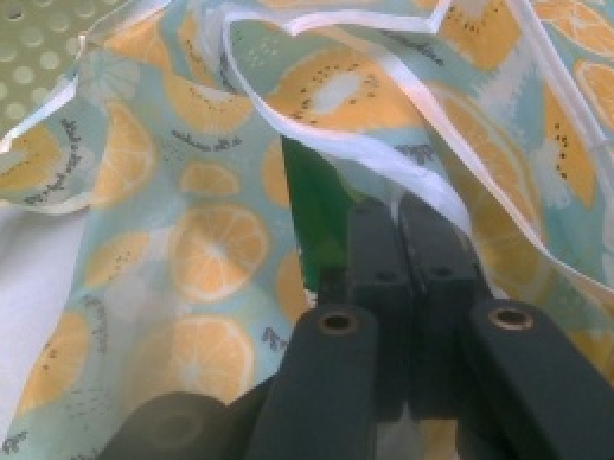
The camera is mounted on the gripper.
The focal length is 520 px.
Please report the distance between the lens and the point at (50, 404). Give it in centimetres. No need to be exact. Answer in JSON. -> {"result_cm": 19}
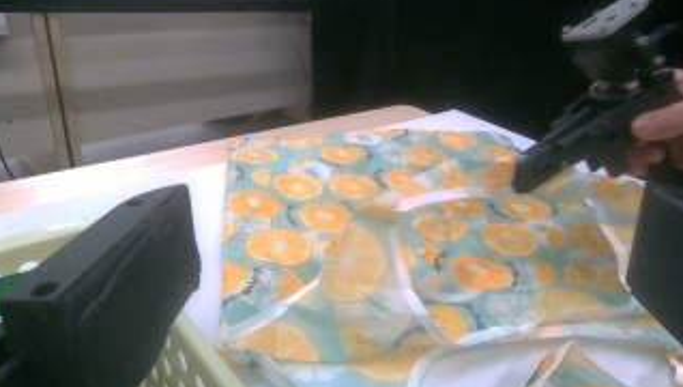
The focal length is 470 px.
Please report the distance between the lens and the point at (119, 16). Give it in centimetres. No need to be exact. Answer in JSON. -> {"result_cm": 139}
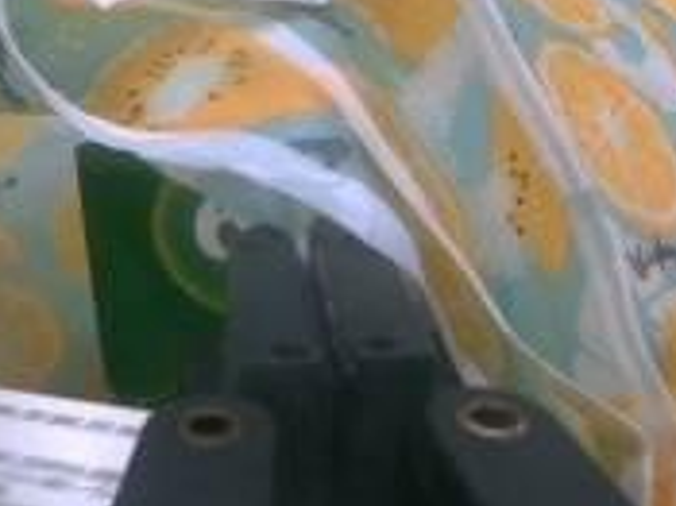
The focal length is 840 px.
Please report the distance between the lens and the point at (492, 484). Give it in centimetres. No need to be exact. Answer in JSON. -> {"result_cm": 7}
